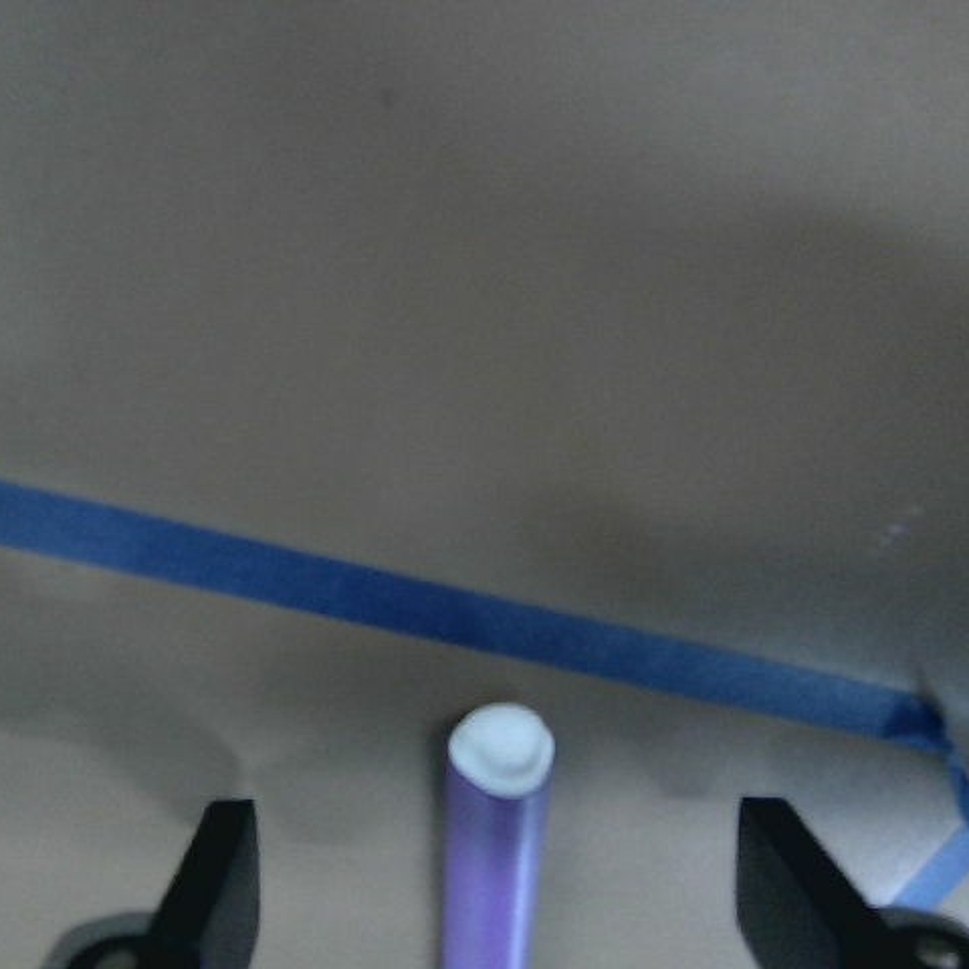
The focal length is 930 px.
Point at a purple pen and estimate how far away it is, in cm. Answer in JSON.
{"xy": [499, 747], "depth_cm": 13.8}
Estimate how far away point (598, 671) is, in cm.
13.9
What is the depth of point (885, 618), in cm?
13.8
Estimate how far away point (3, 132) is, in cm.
9.5
